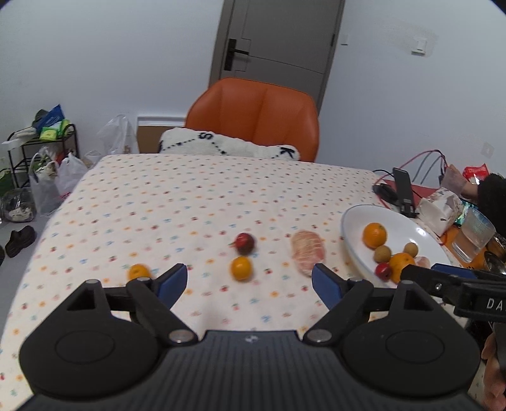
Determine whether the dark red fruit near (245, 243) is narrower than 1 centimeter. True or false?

False.

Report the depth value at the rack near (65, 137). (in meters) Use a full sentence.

The range from the camera to the rack near (65, 137) is 1.213 meters.

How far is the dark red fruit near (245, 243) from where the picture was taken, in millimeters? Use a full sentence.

The dark red fruit near (245, 243) has a depth from the camera of 272 millimeters.

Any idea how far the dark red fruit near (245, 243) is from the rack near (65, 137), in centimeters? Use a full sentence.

Measured point to point, the dark red fruit near (245, 243) and the rack near (65, 137) are 169.3 centimeters apart.

